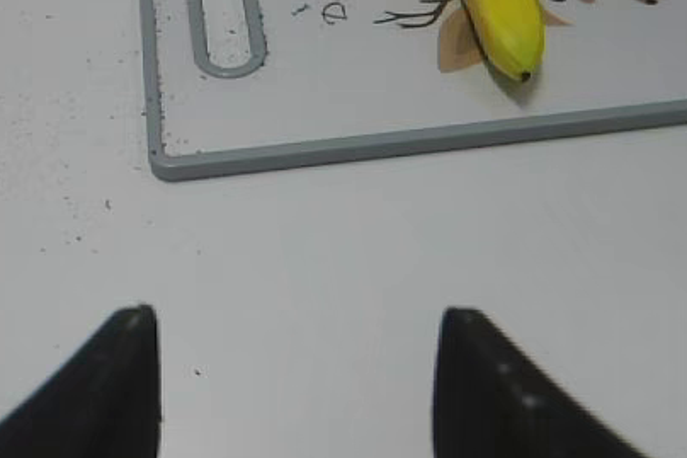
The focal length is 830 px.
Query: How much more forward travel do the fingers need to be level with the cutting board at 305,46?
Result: 35.1 cm.
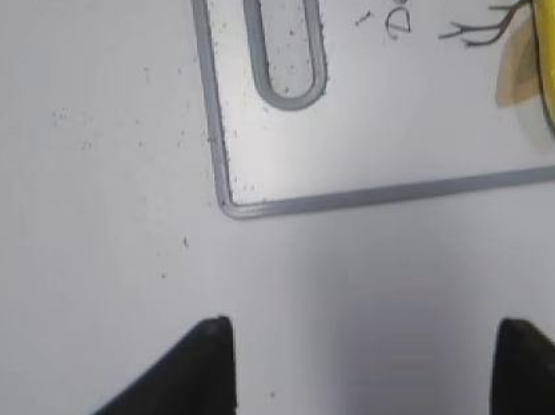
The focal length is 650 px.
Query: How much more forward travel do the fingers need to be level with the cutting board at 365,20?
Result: 26.9 cm.
